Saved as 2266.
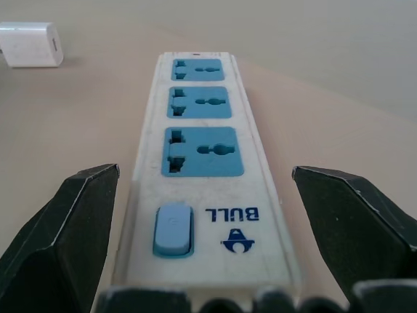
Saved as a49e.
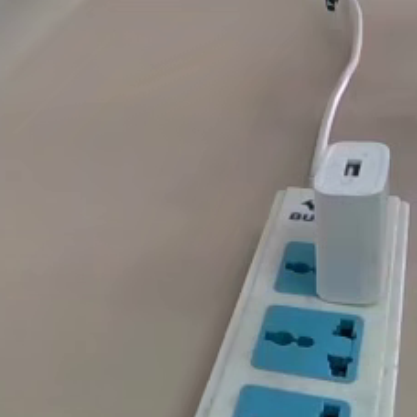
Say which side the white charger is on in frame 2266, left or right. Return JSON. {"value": "left"}
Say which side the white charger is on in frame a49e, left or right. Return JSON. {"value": "right"}
